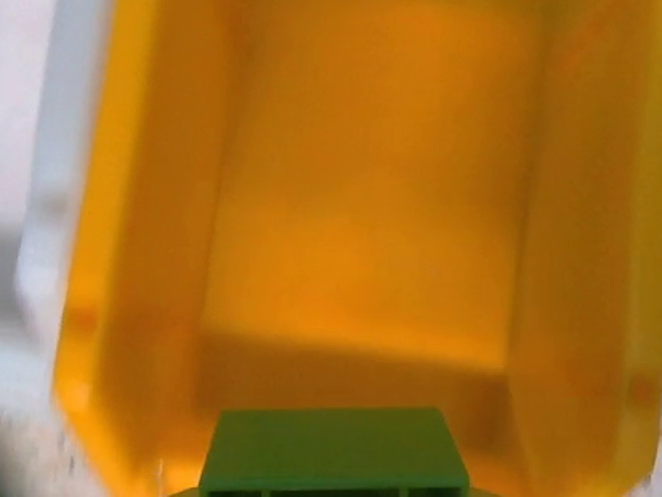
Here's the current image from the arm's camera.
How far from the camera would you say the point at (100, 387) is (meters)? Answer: 0.125
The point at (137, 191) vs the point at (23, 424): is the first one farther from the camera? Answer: No.
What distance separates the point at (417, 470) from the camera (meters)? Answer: 0.071
